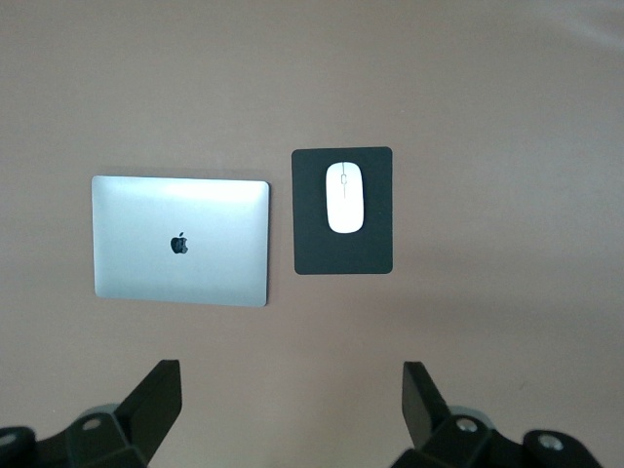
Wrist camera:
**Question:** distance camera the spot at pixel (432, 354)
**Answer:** ~64.4 centimeters

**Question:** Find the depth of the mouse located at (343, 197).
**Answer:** ~60.4 centimeters

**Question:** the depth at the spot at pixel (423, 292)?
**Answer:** ~63.4 centimeters

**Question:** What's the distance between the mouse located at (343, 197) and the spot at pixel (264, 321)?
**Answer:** ~25.2 centimeters

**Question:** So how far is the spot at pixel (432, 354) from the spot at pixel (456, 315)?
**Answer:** ~7.9 centimeters

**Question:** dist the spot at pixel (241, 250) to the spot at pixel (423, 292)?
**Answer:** ~31.3 centimeters

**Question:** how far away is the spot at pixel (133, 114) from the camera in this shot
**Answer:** ~62.7 centimeters

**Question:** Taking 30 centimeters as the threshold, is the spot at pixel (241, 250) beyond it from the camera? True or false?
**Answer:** true

